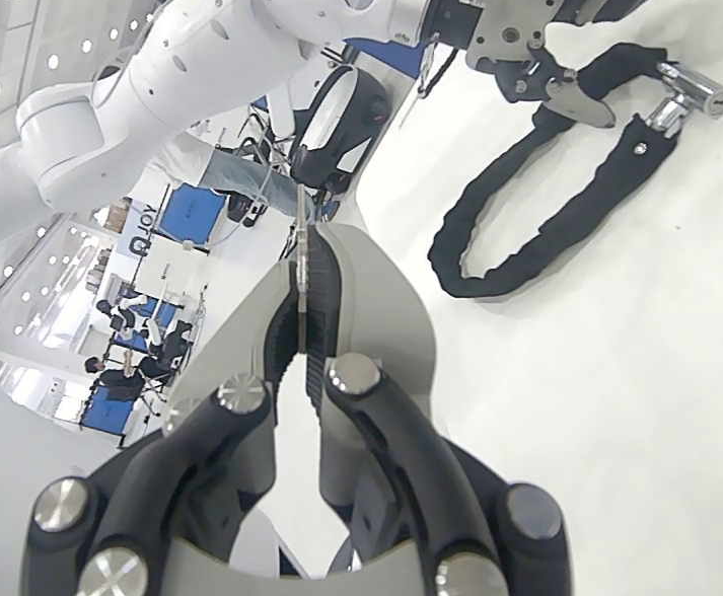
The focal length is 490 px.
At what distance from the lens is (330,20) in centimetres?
36.2

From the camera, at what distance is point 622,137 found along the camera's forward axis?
1.199ft

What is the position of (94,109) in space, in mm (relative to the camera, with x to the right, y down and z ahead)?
(-268, -192, 450)

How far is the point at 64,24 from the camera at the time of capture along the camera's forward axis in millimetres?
5205

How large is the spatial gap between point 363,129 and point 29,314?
15.512 ft

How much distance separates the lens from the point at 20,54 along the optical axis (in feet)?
15.26

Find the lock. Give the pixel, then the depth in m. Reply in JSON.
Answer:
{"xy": [693, 90], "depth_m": 0.332}

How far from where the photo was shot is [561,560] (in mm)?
69

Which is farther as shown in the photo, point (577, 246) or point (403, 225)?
point (403, 225)

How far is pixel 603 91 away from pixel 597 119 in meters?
0.04

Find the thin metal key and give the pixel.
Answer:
(303, 256)

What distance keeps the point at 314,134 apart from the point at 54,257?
14.408 ft

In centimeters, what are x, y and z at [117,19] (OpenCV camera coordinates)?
(-324.1, -378.0, 589.4)

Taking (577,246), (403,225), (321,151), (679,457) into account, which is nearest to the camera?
(679,457)

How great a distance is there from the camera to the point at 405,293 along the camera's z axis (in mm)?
104

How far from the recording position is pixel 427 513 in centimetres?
6.9

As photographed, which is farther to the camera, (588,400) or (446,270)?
(446,270)

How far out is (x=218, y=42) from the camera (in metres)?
0.38

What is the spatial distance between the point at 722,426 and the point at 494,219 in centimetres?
25.5
